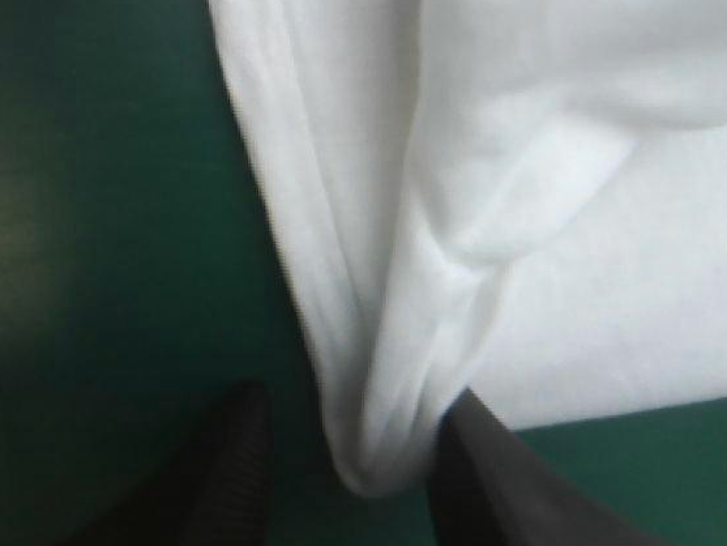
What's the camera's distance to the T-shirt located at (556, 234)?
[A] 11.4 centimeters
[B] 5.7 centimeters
[A]
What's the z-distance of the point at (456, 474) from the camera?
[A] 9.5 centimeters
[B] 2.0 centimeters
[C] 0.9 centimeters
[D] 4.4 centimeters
[A]
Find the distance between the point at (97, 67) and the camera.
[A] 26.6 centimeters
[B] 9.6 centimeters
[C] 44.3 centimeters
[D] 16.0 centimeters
[B]
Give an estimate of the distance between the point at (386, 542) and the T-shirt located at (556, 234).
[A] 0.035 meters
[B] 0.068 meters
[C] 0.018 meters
[B]
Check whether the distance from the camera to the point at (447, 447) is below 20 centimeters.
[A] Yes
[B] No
[A]
